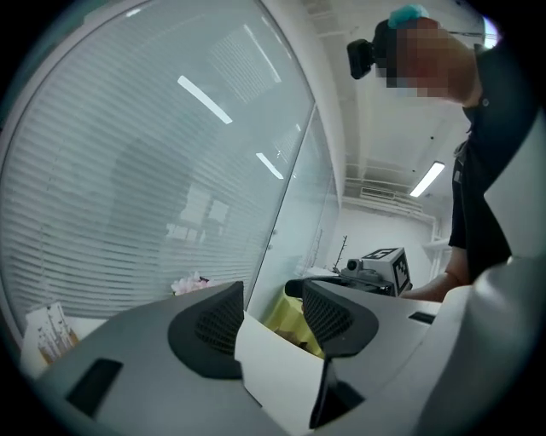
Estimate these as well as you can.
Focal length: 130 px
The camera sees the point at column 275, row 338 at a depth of 41.4 cm.
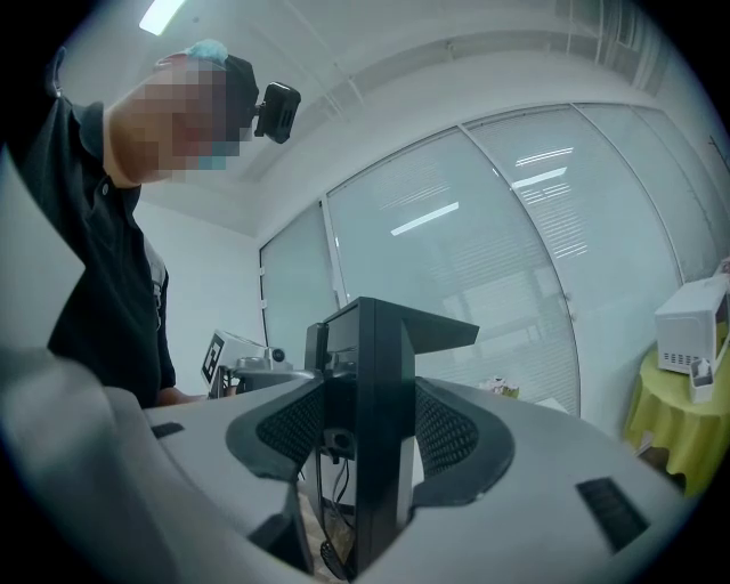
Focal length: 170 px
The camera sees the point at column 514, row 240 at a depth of 63.8 cm.
